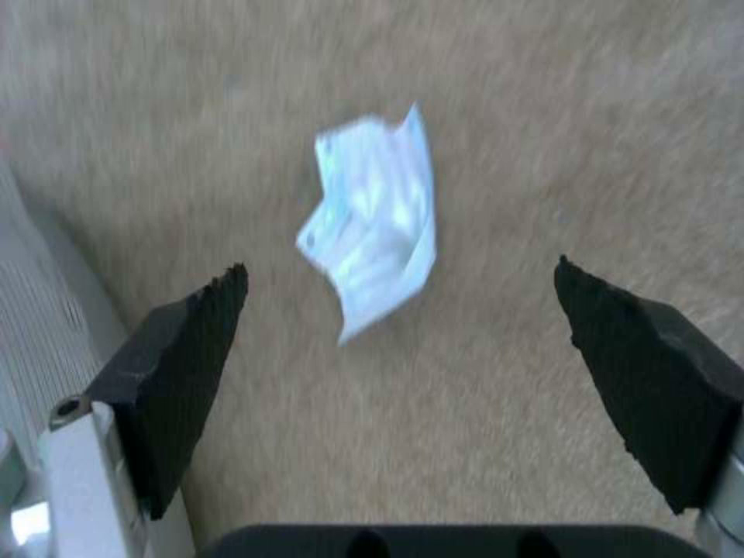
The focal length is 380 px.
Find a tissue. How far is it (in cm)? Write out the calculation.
Position in the image: (373, 225)
Edges: (296, 242), (435, 212)
Apparent size = sqrt((435 - 296)^2 + (242 - 212)^2) = 142 px
Real size ≈ 10.8 cm
Depth = focal length * real size / apparent size = 380 * 10.8 / 142 = 28.9 cm
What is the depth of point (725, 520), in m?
0.071
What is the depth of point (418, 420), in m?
0.280
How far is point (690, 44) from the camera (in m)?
0.273
